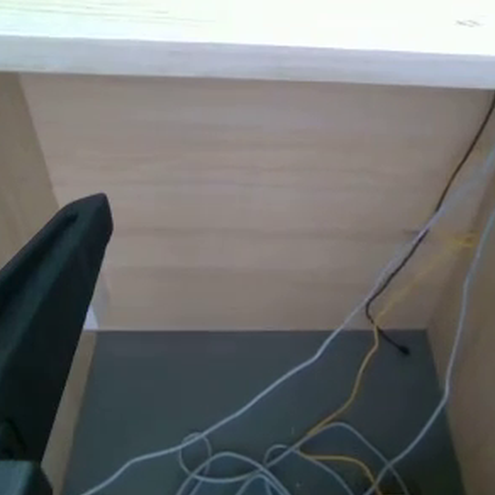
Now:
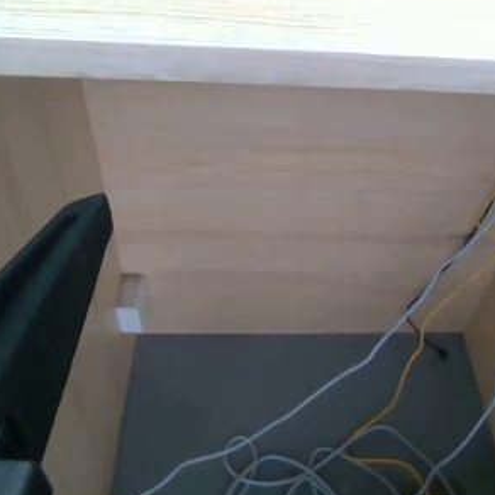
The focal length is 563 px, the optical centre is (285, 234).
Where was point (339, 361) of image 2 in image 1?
[298, 359]
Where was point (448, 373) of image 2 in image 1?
[407, 371]
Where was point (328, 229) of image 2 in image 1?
[279, 226]
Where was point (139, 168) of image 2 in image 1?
[83, 165]
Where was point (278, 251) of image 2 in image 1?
[231, 248]
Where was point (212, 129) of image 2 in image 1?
[153, 125]
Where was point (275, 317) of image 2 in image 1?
[234, 314]
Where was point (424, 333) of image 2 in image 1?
[379, 330]
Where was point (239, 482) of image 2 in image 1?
[192, 479]
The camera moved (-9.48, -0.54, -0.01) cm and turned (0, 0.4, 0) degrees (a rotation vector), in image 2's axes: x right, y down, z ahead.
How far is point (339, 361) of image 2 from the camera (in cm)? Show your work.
In image 1: (298, 359)
Lens distortion: small
Without the rotation = (298, 359) rotated by (0, -0.4, 0) degrees = (294, 359)
Parallax in x = 294 - 339 = -45 px
Pixels from centre = 294 - 285 = 9 px
Depth = (focal length * move right - pixels from centre * move ahead) / parallax = (563 * (-9.48) - 9 * (-0.01)) / (-45) = (-5337.24 - (-0.09)) / (-45) = -5337.15 / (-45) = 118.6 cm
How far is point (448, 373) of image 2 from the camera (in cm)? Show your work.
In image 1: (407, 371)
Lens distortion: small
Without the rotation = (407, 371) rotated by (0, -0.4, 0) degrees = (403, 371)
Parallax in x = 403 - 448 = -45 px
Pixels from centre = 403 - 285 = 118 px
Depth = (focal length * move right - pixels from centre * move ahead) / parallax = (563 * (-9.48) - 118 * (-0.01)) / (-45) = (-5337.24 - (-1.18)) / (-45) = -5336.06 / (-45) = 118.6 cm
